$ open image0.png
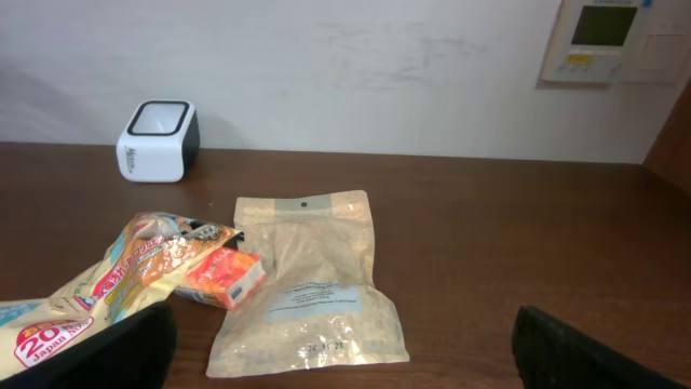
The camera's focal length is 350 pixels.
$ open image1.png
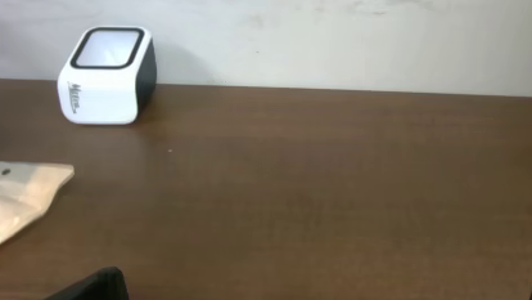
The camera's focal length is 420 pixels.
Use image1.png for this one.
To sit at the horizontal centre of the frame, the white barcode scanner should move right.
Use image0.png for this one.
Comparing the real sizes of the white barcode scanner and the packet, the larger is the white barcode scanner.
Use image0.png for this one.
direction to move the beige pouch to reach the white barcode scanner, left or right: left
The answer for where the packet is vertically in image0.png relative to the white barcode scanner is down.
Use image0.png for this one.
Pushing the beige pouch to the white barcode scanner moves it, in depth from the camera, farther
